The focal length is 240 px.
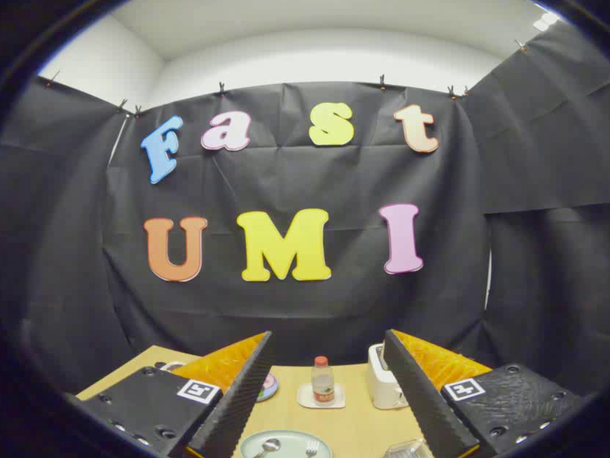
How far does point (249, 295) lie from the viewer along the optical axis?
34.08 inches

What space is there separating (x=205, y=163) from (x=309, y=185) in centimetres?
47.5

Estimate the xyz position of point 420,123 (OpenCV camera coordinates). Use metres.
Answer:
(0.522, -0.565, 0.889)

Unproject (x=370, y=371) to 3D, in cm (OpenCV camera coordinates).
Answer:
(17.6, 47.6, 54.2)

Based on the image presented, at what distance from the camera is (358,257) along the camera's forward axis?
860 millimetres

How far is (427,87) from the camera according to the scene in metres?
0.948

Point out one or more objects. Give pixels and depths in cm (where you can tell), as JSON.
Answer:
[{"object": "white toaster", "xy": [384, 387], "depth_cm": 41.5}, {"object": "small round dish", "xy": [268, 386]}, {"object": "small white coaster", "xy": [338, 402], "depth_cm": 48.9}]

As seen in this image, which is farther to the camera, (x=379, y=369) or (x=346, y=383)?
(x=346, y=383)

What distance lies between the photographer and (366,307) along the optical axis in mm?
837

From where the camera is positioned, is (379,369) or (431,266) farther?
(431,266)

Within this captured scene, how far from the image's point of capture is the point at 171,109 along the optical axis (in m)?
0.973

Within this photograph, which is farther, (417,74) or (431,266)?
(417,74)

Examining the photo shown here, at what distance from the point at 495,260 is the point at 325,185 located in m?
0.799

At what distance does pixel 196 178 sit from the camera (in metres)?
0.916

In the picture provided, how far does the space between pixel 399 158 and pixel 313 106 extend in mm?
489

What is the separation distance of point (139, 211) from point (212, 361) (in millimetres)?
1109

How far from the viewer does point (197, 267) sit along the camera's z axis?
0.878 meters

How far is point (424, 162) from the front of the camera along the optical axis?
87.2 centimetres
